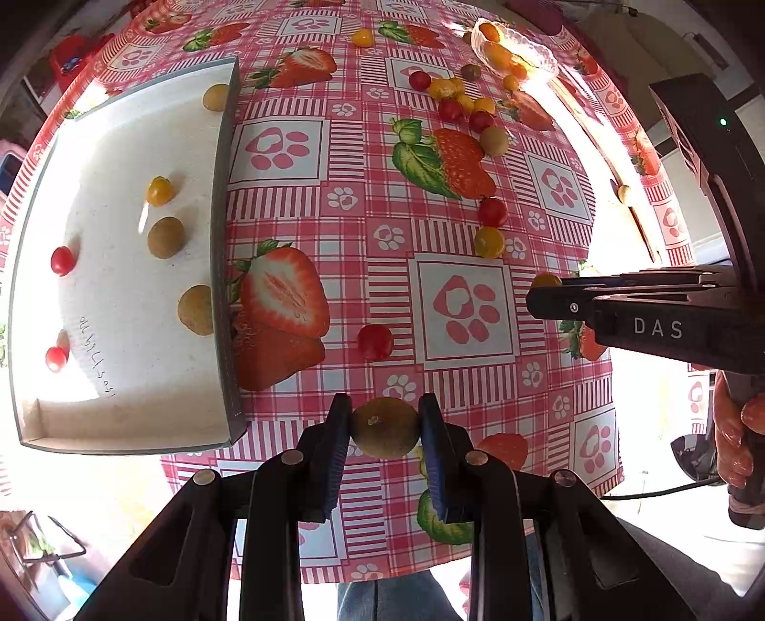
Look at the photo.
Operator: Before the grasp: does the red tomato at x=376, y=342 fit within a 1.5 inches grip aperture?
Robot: Yes
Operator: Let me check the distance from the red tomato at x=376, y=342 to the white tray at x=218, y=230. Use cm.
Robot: 11 centimeters
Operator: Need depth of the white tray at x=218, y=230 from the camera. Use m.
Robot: 0.14 meters
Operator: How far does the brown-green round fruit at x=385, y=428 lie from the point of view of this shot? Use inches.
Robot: 4 inches
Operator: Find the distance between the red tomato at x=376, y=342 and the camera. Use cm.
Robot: 16 centimeters
